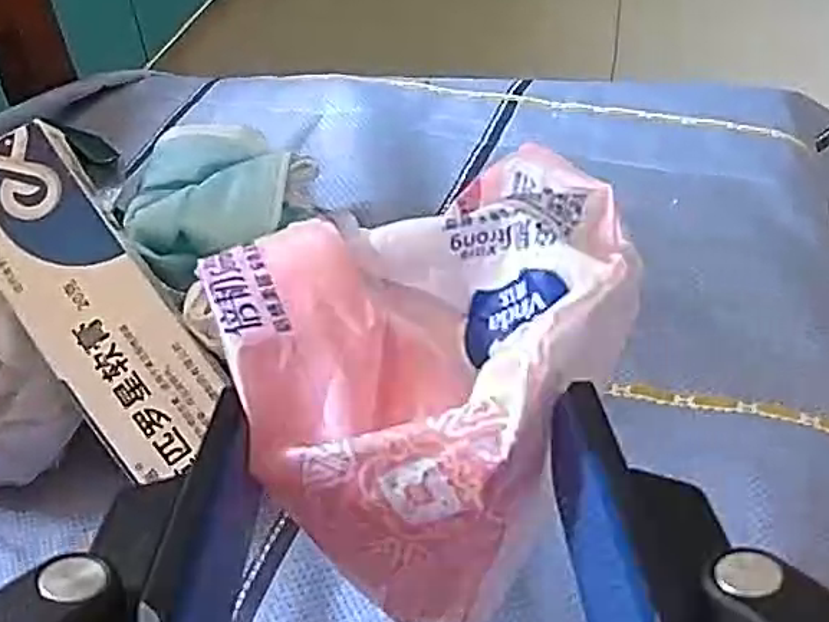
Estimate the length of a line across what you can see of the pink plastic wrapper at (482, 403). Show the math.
Real span ≈ 5.2 cm
Edge pixels: (260, 481), (619, 356)
Apparent span = √((619 - 260)² + (481 - 356)²) = 380 px
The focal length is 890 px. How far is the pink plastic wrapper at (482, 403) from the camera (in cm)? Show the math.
Depth = focal length × real span / apparent span = 890 × 5.2 / 380 = 12.2 cm
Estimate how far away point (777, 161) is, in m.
0.35
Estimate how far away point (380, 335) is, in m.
0.12
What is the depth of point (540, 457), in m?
0.11
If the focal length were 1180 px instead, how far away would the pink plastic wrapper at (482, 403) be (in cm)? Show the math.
Depth = focal length × real span / apparent span = 1180 × 5.2 / 380 = 16.1 cm
